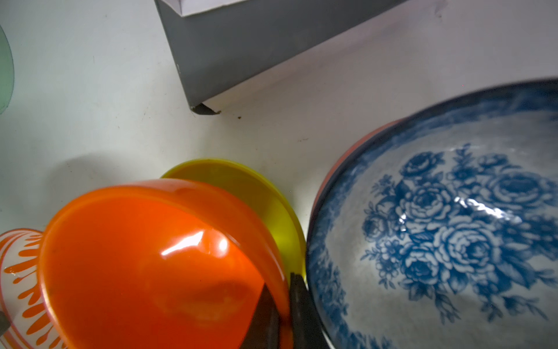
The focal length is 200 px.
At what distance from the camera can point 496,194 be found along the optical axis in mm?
89

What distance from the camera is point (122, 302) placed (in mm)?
105

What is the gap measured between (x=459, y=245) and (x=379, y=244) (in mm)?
38

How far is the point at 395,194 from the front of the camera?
9.9 cm

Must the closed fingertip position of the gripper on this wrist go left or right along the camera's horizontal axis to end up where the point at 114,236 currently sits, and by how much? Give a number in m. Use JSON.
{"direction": "left", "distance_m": 0.083}

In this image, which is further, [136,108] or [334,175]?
[136,108]

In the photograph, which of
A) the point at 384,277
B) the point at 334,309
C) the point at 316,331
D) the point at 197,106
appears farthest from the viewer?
the point at 197,106

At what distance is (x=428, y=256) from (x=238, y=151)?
0.138 m

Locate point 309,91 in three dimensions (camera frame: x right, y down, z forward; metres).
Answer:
(0.022, -0.056, 0.143)

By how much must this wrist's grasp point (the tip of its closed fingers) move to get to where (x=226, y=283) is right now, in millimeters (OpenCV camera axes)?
(-35, 15, 30)

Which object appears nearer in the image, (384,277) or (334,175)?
(334,175)

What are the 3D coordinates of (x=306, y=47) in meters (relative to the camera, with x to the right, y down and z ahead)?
(0.015, -0.065, 0.108)

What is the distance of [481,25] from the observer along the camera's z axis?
12.3 cm

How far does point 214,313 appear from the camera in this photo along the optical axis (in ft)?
0.396

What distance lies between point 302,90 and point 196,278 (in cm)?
13.9

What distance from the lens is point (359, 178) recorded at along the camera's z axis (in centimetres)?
7.1

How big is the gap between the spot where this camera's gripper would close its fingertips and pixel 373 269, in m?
0.051

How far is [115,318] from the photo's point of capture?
4.00 inches

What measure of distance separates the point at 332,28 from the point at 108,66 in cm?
19.3

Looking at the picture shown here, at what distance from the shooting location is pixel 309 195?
152mm

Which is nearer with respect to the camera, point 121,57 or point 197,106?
point 197,106

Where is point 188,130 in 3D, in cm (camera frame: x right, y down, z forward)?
(-7.8, -3.4, 16.6)

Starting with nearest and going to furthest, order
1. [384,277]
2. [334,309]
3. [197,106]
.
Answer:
[334,309]
[384,277]
[197,106]

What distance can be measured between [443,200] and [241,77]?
12.6 centimetres

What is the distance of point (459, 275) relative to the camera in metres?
0.101

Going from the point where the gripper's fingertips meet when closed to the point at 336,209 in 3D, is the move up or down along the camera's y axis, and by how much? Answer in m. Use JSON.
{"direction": "up", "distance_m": 0.038}

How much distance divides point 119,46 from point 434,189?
0.252m
